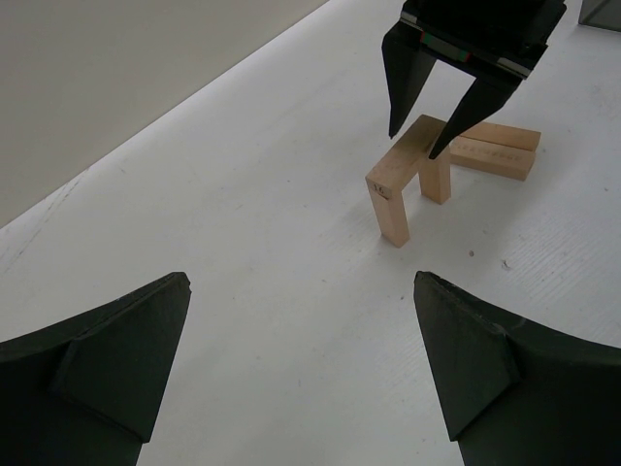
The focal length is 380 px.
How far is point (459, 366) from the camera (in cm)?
10.3
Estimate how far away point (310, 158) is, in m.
0.444
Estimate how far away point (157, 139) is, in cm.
56.6
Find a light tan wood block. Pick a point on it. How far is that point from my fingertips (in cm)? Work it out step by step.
Where the fingertips would meet: pixel (298, 279), depth ≈ 14.9 cm
Light tan wood block: pixel (497, 159), depth ≈ 34.9 cm
Forward = object depth − fingertip depth = 34.9 − 14.9 = 20.0 cm
Right of the fingertips ≈ 17.6 cm
Down from the fingertips ≈ -8.9 cm
Total distance = √(forward² + right² + down²) = √(20.0² + 17.6² + (-8.9)²) = 28.1 cm
